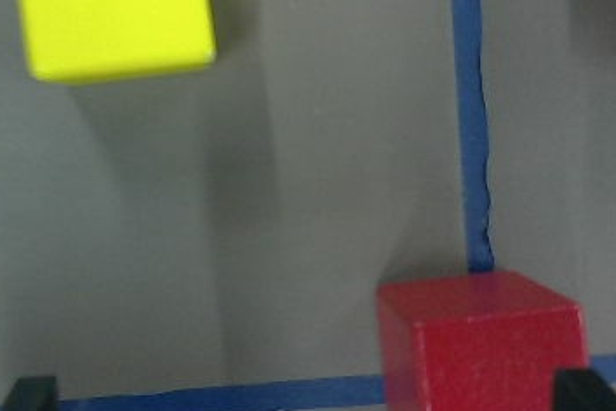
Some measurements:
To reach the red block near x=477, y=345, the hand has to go right.
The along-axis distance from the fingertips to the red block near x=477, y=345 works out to 6 centimetres.
